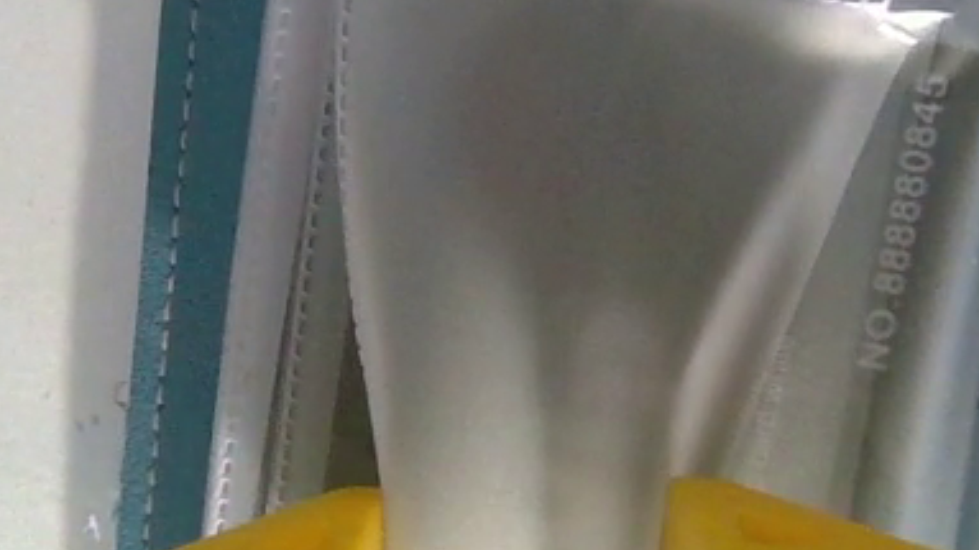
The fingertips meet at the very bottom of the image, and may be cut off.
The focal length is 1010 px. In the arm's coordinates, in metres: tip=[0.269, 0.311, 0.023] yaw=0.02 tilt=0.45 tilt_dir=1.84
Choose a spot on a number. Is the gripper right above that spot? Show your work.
Number: pixel (911, 213)
Where the gripper would land: (527, 539)
Gap right in the image ~ 0.036 m
Gap up in the image ~ 0.029 m
Image right, in the arm's axes = (cos(yaw), sin(yaw)) = (cos(0.02), sin(0.02)) = (1.000, 0.020)
Image up, in the arm's axes = (-sin(yaw), cos(yaw)) = (-0.020, 1.000)
Move = gap right * image right + gap up * image up = 0.036 * (1.000, 0.020) + 0.029 * (-0.020, 1.000) = (0.035, 0.030) m
Goal = tip + move = (0.269, 0.311) + (0.035, 0.030) = (0.304, 0.341) m
Distance to move = sqrt(0.035**2 + 0.030**2) = 0.046 m
Lined up (within 0.02 m)? 0.046 >= 0.02, so no
